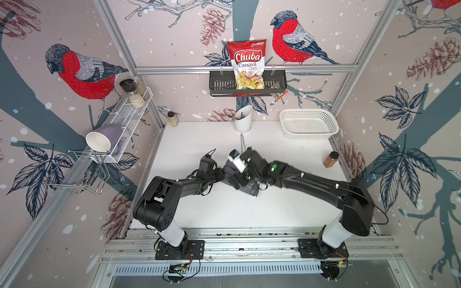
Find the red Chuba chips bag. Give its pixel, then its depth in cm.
(248, 58), 82.1 cm
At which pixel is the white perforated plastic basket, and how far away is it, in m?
(297, 124), 1.231 m
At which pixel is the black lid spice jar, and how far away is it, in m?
(129, 86), 0.791 m
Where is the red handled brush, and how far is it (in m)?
(274, 103), 1.178 m
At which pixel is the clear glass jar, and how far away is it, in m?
(141, 89), 0.867 m
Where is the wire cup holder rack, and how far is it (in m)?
(82, 170), 0.601 m
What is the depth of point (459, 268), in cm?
54.6
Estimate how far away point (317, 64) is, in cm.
96.7
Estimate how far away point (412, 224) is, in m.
0.686
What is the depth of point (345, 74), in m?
1.018
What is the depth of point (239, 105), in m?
1.185
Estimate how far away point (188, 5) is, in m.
0.766
